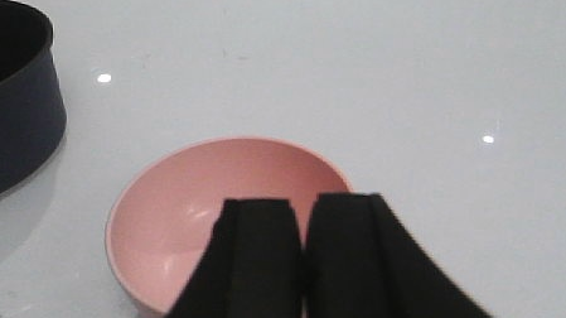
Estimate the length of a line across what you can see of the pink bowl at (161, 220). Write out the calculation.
Real size ~ 13.3 cm
Edge pixels: (111, 264), (312, 153)
Size in the image = sqrt((312 - 111)**2 + (264 - 153)**2) = 230 px
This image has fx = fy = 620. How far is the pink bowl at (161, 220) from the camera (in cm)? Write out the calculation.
Distance = focal length * real size / size in the image = 620 * 13.3 / 230 = 35.9 cm
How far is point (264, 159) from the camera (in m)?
0.39
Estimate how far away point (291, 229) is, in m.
0.10
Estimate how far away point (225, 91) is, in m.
0.54
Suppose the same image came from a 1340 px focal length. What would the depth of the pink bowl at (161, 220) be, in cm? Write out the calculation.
Distance = focal length * real size / size in the image = 1340 * 13.3 / 230 = 77.5 cm
